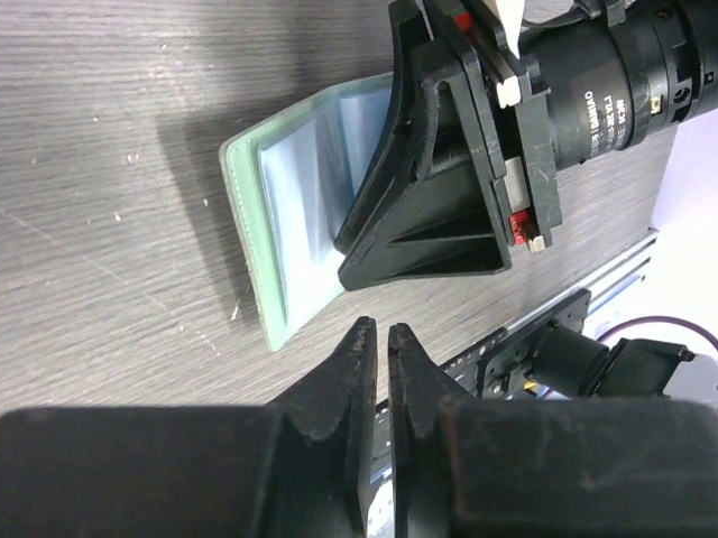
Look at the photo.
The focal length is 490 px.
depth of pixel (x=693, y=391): 34.5 cm.
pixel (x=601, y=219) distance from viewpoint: 50.3 cm.
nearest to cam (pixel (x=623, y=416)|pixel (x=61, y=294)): Pixel (x=623, y=416).
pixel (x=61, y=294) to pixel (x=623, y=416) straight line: 19.6 cm.
